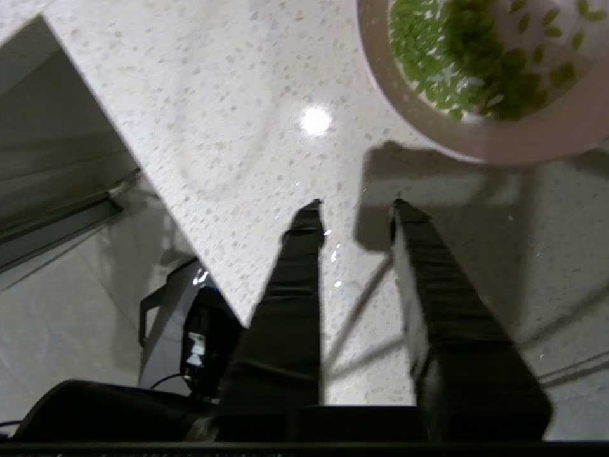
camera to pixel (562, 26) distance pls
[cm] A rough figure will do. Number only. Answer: 17
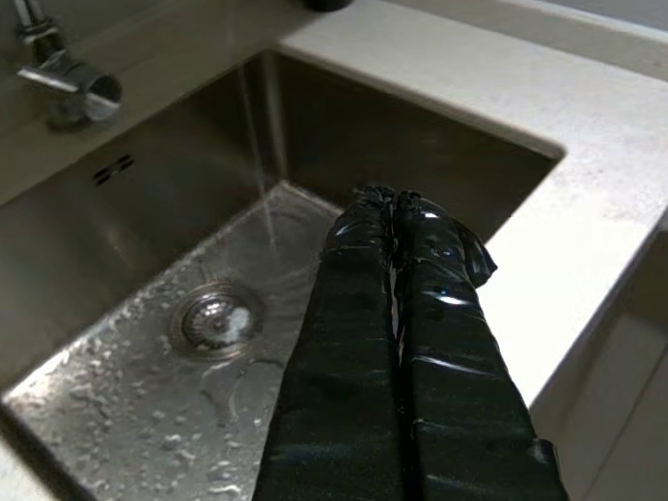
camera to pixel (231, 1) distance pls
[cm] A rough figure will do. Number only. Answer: 80
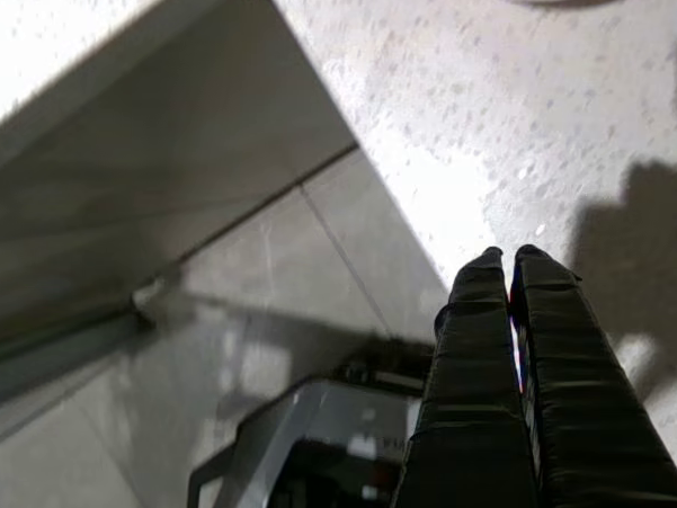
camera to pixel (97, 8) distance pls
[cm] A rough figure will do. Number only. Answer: 36
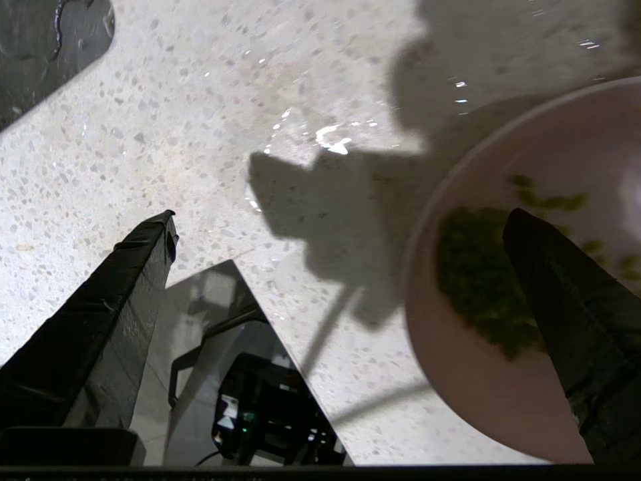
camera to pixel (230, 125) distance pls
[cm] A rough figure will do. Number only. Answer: 17
